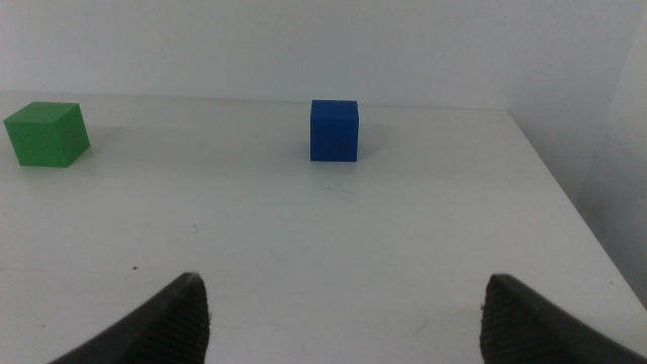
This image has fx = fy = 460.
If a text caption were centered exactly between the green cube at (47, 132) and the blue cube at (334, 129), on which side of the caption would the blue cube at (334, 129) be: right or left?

Right

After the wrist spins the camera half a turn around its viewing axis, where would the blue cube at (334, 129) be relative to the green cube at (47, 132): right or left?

Left

